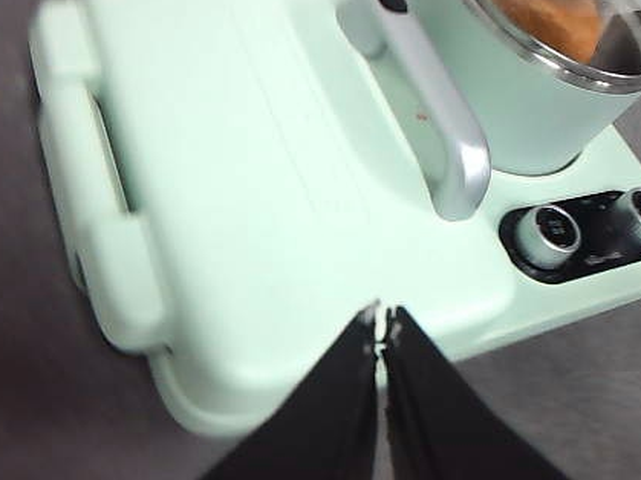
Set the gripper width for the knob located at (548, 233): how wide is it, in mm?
~34 millimeters

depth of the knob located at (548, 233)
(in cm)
~39.0 centimeters

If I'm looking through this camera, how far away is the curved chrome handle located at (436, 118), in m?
~0.340 meters

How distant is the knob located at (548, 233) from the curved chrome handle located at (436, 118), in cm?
~10.3 centimeters

